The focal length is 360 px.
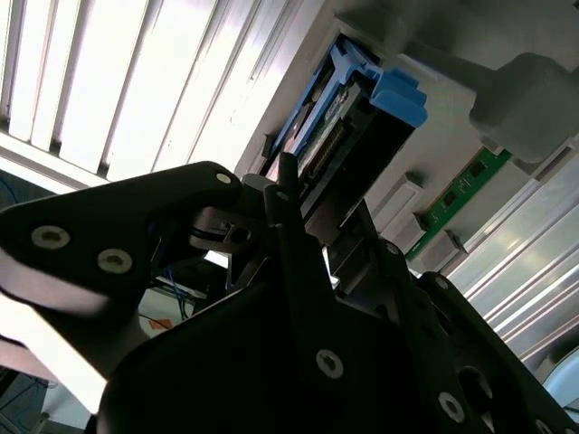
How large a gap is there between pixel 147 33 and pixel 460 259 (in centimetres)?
29.1

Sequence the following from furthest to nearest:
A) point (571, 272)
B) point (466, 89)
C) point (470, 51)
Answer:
point (571, 272), point (470, 51), point (466, 89)

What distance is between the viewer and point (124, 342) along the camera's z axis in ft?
0.22

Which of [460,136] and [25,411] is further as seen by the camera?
[25,411]

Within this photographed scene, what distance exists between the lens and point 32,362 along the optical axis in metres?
0.07

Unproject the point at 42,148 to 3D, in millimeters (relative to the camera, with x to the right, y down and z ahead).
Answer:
(-201, -54, 290)

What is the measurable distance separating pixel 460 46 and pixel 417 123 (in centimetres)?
17.2

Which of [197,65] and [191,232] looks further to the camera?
[197,65]

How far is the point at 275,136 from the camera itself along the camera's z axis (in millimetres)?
268

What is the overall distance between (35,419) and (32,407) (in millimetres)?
114

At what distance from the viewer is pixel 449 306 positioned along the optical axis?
0.11 m

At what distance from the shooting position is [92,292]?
6.2cm

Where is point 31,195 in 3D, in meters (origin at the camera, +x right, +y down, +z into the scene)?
(-0.919, -0.069, 1.264)

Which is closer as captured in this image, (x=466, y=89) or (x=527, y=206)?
(x=466, y=89)

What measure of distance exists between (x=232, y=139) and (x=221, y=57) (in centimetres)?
6.0

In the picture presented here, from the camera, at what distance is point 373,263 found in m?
0.12

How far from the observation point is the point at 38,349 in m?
0.07

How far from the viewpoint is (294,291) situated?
77 mm

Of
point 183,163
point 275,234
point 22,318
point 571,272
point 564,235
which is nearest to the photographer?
point 22,318

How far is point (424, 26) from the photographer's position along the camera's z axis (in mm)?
228

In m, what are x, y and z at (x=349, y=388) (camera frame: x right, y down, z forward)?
(0.011, 0.031, 0.064)

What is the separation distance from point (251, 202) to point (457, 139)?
0.21 meters

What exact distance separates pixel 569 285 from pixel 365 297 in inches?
13.40
